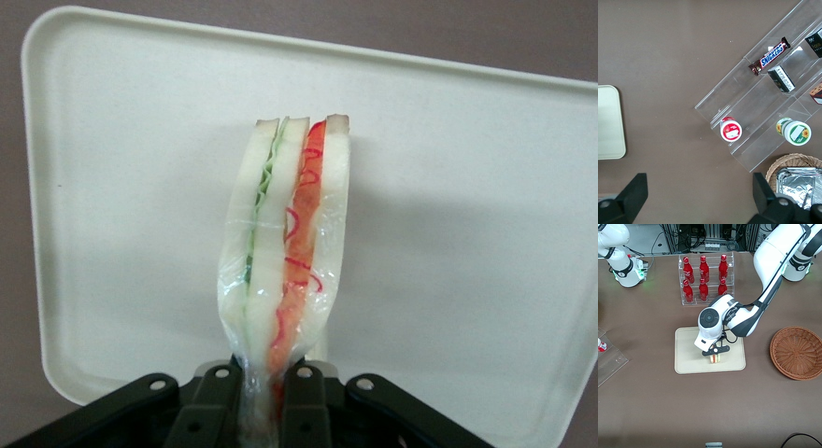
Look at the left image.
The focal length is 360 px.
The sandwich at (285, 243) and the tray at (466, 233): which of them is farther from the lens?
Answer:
The tray.
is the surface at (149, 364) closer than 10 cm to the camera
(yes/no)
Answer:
No.
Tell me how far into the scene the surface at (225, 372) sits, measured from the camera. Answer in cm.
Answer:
11.8 cm.
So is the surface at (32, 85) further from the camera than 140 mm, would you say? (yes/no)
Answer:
Yes.
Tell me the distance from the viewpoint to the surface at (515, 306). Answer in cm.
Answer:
24.4 cm.
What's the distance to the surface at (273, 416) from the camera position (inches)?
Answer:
4.6 in.
